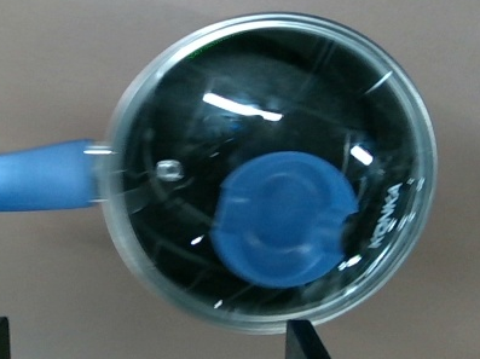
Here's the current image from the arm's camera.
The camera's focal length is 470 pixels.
To stop the lid from being pushed sideways into the handle, which side of the lid should a stopper go on, right or left, as the camera sees it?
Answer: left
If I'm facing the camera, should I look to my right or left of the lid to find the handle?
Answer: right
